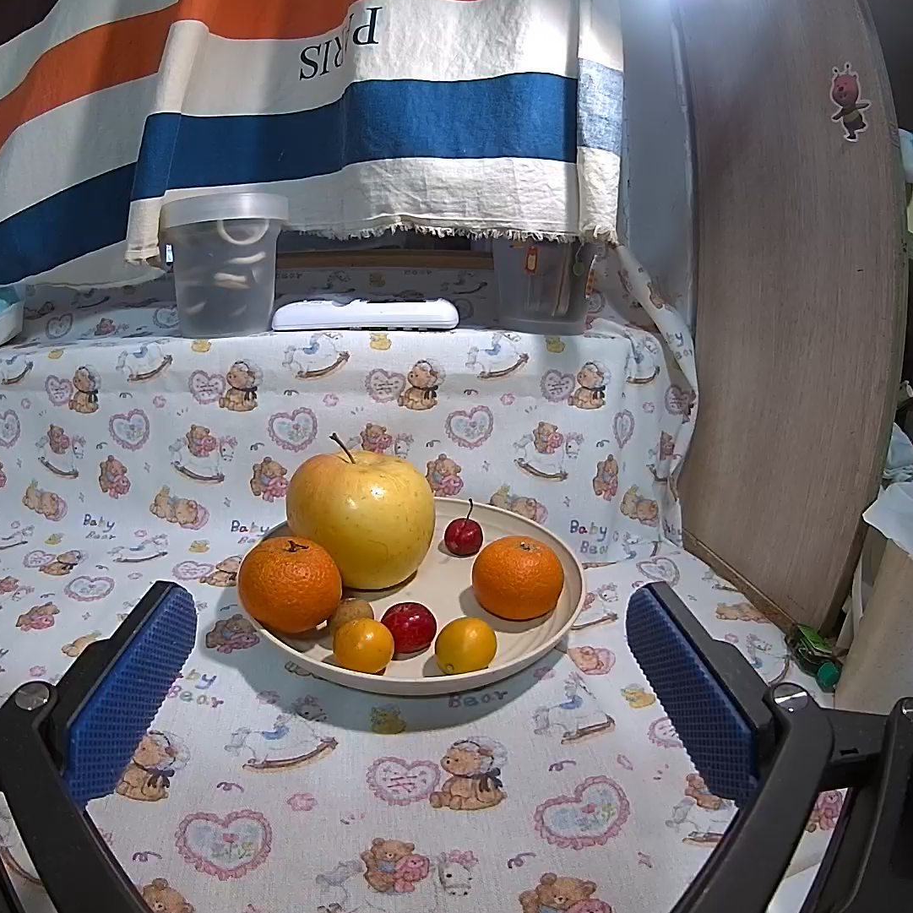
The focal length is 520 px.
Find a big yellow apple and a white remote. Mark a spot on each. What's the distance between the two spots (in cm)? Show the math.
Big yellow apple: at (363, 520), depth ≈ 27.0 cm
White remote: at (367, 315), depth ≈ 37.4 cm
Gap in the image plane ≈ 13.3 cm
Depth gap = 37.4 − 27.0 = 10.4 cm
Total distance = √(gap in the image plane² + depth gap²) = √(13.3² + 10.4²) = 16.9 cm
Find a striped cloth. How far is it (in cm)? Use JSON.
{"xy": [329, 35], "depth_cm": 34.6}
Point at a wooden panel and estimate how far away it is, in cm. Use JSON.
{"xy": [794, 288], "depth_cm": 25.9}
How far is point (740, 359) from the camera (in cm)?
32.4
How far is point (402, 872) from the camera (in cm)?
12.9
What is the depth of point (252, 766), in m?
0.172
